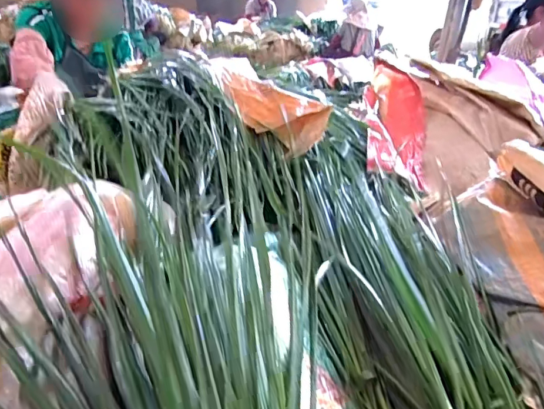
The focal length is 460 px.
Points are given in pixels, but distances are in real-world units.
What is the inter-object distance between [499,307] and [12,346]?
0.535 m

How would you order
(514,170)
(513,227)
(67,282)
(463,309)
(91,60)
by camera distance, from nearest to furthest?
(67,282) < (463,309) < (513,227) < (514,170) < (91,60)

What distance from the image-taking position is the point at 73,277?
459 millimetres

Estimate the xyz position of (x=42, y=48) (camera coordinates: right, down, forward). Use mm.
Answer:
(-718, -488, 1451)

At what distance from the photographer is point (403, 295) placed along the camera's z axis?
566mm

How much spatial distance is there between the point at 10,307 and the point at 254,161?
0.432 metres

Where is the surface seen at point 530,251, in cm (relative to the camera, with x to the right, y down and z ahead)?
(34.9, 6.4, 62.1)

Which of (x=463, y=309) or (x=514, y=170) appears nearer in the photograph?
(x=463, y=309)

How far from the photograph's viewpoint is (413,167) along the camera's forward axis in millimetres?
989

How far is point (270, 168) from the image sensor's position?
74.8 cm

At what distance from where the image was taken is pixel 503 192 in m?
0.733

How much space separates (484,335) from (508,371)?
43 millimetres

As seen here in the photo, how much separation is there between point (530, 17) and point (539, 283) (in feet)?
7.283

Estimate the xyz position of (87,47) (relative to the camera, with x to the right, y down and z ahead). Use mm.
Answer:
(-667, -568, 1676)

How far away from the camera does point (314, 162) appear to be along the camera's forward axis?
0.821 metres

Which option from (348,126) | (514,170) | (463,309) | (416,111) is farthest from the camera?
(416,111)

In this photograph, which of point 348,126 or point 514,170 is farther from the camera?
point 348,126

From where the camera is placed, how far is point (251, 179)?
2.359 feet

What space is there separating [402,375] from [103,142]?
1.910 feet

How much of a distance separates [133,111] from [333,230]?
42.9cm

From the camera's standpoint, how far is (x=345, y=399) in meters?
0.503

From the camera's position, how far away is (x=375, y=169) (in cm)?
87.6

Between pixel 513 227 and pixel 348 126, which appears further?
pixel 348 126
